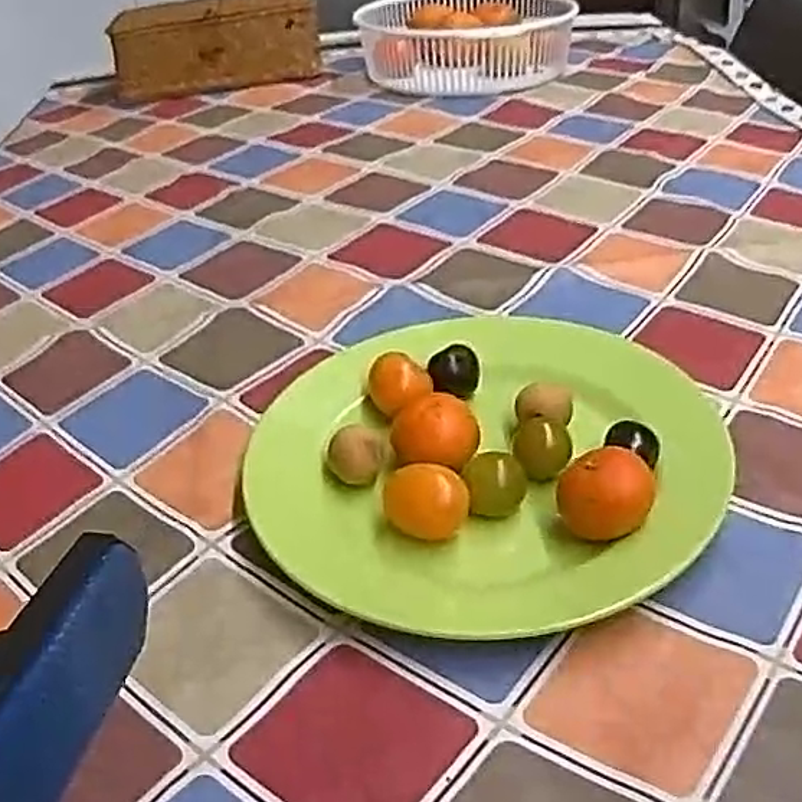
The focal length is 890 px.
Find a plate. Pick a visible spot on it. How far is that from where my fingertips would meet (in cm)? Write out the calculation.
Where the fingertips would meet: at (491, 526), depth ≈ 13.1 cm
Plate: at (498, 579), depth ≈ 34.5 cm
Forward = object depth − fingertip depth = 34.5 − 13.1 = 21.4 cm
Right of the fingertips ≈ 0.3 cm
Down from the fingertips ≈ 8.0 cm
Total distance = √(forward² + right² + down²) = √(21.4² + 0.3² + 8.0²) = 22.8 cm
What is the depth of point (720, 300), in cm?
54.3
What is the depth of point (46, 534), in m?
0.371
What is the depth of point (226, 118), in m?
0.915
